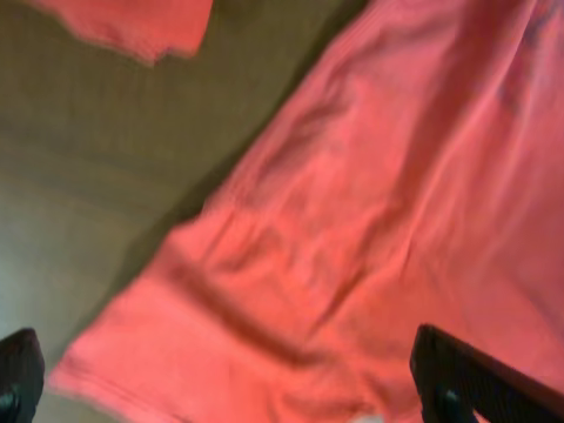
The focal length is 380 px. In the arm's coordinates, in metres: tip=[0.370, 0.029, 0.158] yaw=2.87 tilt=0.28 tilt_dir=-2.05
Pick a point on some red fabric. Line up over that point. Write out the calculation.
Red fabric: at (405, 212)
Where the gripper would land: (213, 220)
Gap right in the picture ≈ 0.134 m
Gap up in the picture ≈ 0.004 m
Picture right, in the arm's axes = (cos(yaw), sin(yaw)) = (cos(2.87), sin(2.87)) = (-0.963, 0.268)
Picture up, in the arm's axes = (-sin(yaw), cos(yaw)) = (-0.268, -0.963)
Move = gap right × picture right + gap up × picture up = 0.134 × (-0.963, 0.268) + 0.004 × (-0.268, -0.963) = (-0.130, 0.032) m
New position = tip + move = (0.370, 0.029) + (-0.130, 0.032) = (0.240, 0.061) m
Distance to move = √((-0.130)² + 0.032²) = 0.134 m
Lined up to begin with (within 0.02 m)? 0.134 ≥ 0.02, so no
